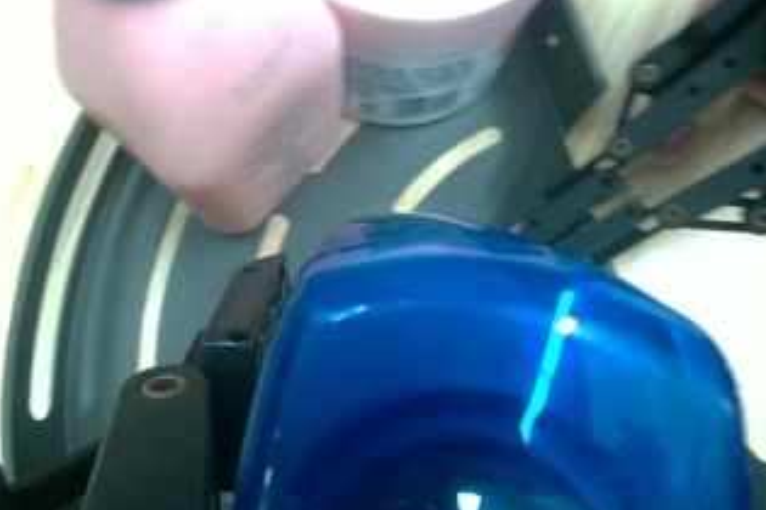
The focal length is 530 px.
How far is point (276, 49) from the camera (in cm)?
13.0
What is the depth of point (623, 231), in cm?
16.8
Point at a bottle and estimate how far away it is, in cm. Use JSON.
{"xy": [200, 69], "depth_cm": 12.1}
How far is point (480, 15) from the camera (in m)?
0.15
